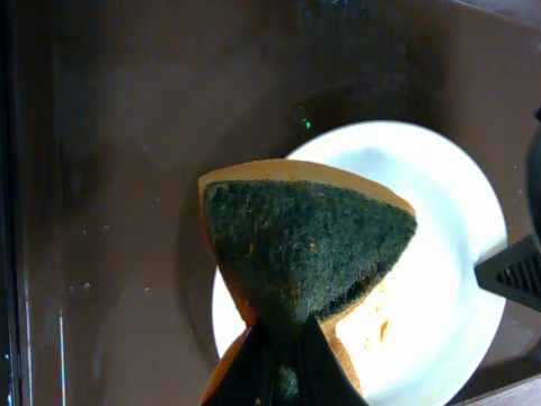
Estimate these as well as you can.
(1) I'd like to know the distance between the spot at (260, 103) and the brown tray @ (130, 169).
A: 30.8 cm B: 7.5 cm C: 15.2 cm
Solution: B
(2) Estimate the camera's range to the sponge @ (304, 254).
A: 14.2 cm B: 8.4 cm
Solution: B
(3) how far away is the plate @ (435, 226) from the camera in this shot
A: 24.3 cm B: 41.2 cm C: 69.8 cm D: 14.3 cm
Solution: A
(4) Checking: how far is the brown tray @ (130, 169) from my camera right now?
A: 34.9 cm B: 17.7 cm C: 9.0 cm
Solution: B
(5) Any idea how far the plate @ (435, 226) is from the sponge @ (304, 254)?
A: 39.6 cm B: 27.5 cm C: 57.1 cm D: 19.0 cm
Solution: D
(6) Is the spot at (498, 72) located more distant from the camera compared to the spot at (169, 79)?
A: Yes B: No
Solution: A
